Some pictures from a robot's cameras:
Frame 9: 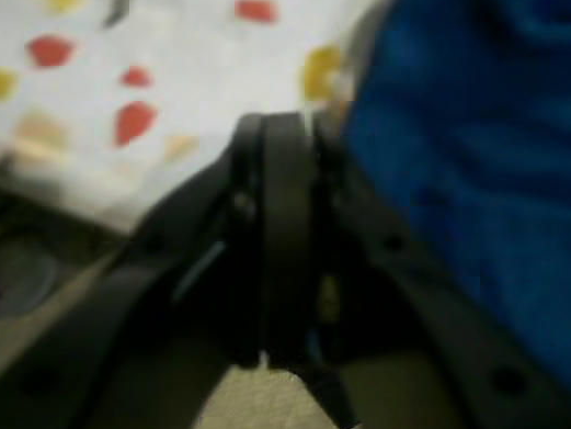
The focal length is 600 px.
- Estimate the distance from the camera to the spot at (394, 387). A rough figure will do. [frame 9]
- Approximately 83 millimeters
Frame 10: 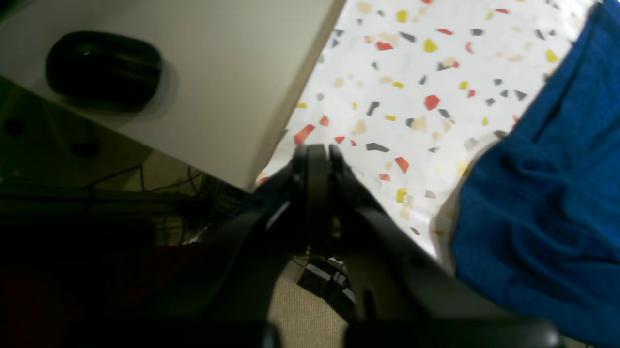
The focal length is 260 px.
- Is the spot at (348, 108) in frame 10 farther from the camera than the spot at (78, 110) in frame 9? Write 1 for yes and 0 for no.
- 1
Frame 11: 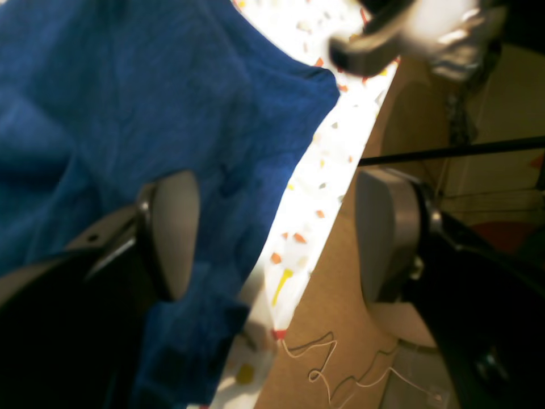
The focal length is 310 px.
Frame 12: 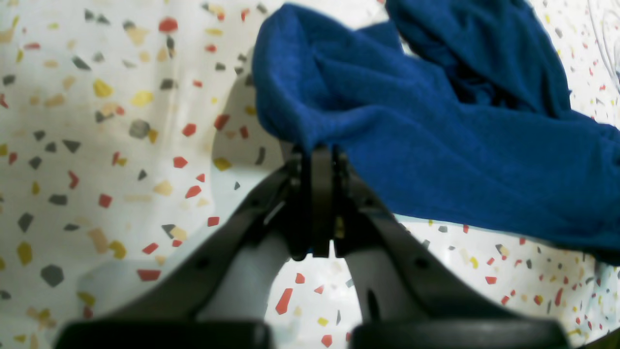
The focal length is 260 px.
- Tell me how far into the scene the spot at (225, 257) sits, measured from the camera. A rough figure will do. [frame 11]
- Approximately 196 millimeters
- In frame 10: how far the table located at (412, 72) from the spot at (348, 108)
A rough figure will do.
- Approximately 64 millimeters
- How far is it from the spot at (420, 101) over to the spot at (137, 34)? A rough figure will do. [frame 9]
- Approximately 65 millimeters
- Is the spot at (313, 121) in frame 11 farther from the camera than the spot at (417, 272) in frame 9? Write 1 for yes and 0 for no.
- 1
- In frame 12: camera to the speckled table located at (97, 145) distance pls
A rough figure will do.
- Approximately 179 millimeters
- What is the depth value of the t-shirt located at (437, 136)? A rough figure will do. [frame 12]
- Approximately 221 millimeters
